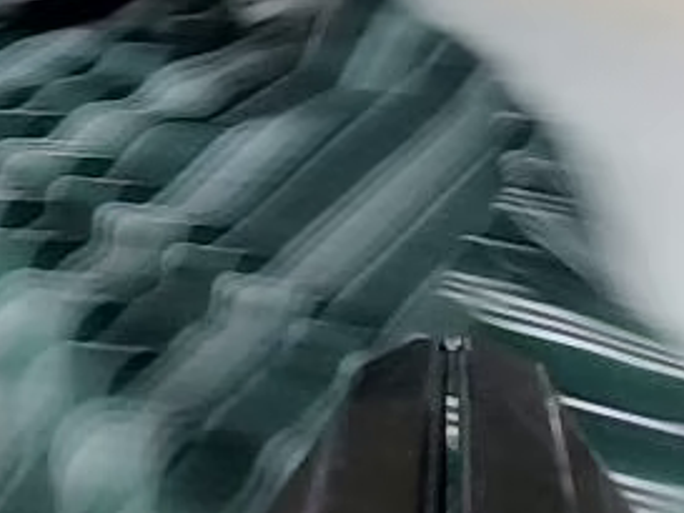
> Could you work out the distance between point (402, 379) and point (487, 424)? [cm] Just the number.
1.1
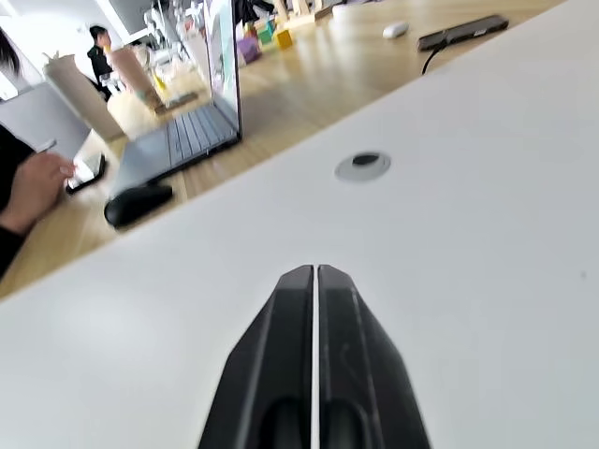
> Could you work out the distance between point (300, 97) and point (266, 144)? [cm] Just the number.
15.1
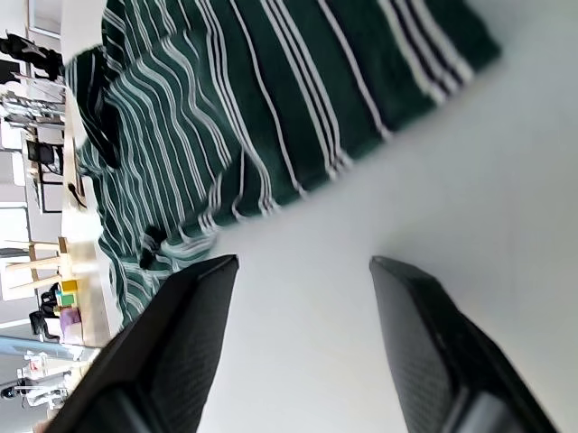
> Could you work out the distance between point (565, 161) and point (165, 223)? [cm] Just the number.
23.6
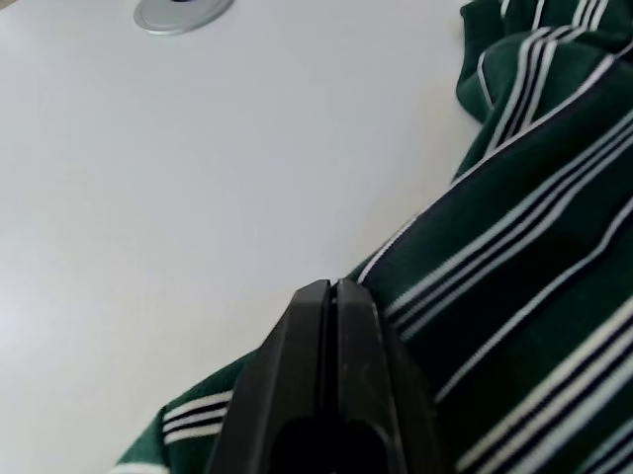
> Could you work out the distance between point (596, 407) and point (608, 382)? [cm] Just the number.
0.7
